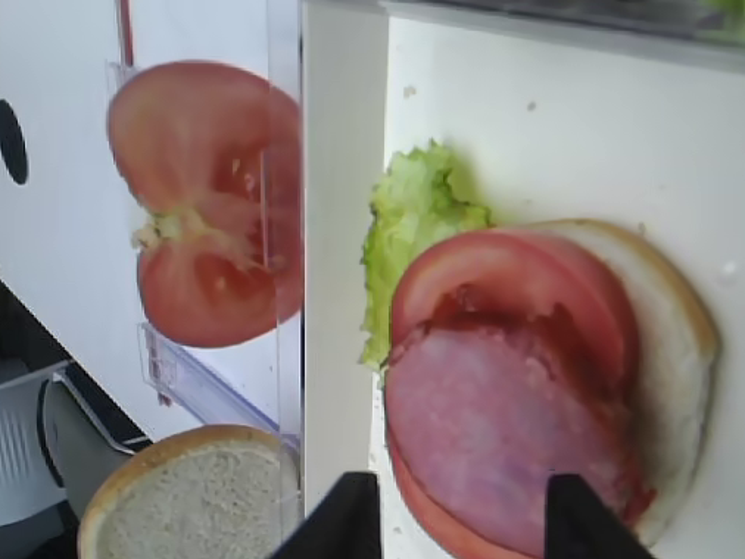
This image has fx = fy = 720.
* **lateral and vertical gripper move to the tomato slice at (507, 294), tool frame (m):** right: 0.010, up: 0.023
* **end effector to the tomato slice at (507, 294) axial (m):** 0.053
